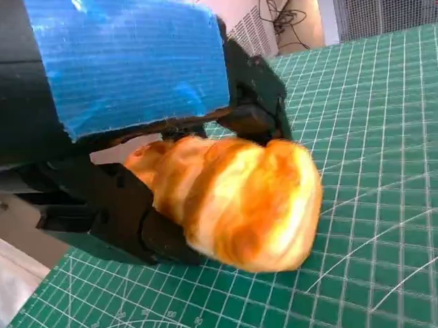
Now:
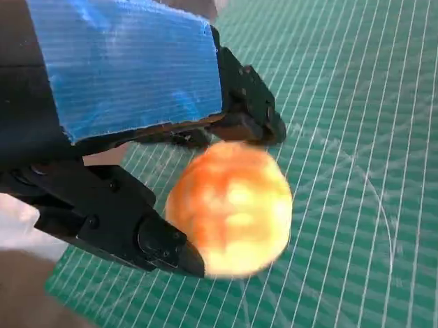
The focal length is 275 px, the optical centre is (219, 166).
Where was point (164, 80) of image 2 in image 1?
moved
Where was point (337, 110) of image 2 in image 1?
[295, 314]
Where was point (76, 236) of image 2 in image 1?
on the gripper
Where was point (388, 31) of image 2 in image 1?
[374, 156]
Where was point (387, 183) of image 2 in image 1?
out of view
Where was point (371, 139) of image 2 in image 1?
out of view
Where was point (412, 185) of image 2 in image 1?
out of view
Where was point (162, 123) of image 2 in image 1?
on the gripper
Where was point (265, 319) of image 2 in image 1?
out of view
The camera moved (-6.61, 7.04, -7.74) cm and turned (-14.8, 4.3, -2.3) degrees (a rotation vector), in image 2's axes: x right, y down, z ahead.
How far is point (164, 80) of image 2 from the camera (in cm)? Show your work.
Same point in image 1: it moved, so can't triangulate
Depth by eye ≈ 6.9 cm
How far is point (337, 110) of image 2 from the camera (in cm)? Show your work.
Same point in image 1: (295, 314)
Lens distortion: small
Without the rotation = (295, 314) rotated by (14.8, -4.3, 2.3) degrees = (263, 233)
Disparity in y = 233 - 110 = 123 px
Pixels from centre = 233 - 166 = 67 px
Depth = (focal length · move down - pixels from centre · move ahead) / disparity = (275 · 7.04 - 67 · (-7.74)) / 123 = (1936 - (-518.58)) / 123 = 2454.58 / 123 = 20.0 cm
